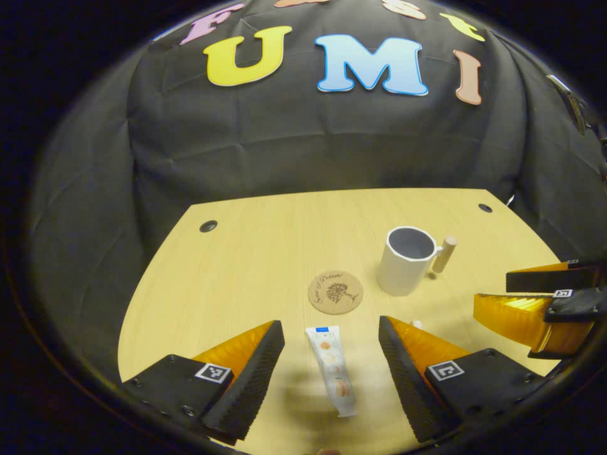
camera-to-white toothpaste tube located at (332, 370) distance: 21.5 cm.
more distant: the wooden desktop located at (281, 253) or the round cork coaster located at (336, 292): The wooden desktop.
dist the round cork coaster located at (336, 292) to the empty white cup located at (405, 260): 14.1 cm.
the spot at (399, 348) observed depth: 8.5 cm.
